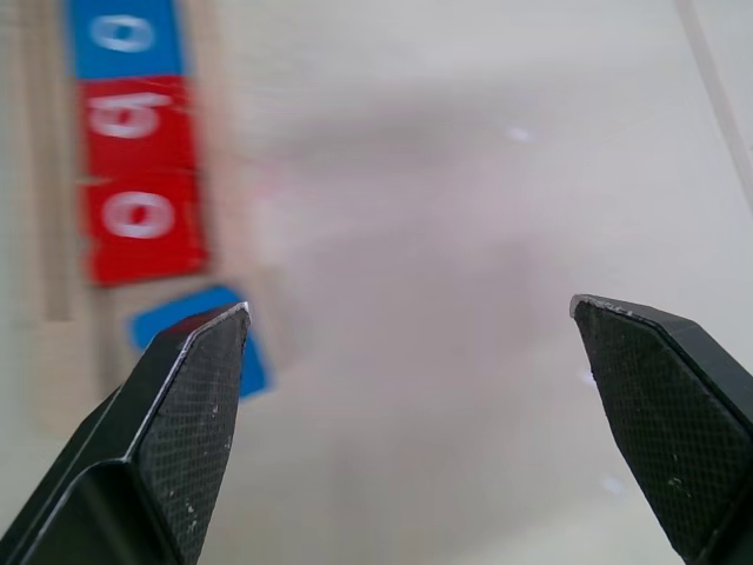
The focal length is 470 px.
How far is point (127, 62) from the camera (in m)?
0.137
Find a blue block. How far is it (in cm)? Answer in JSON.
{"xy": [121, 38], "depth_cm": 13.8}
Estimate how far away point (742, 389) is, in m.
0.060
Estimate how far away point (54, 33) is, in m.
0.139
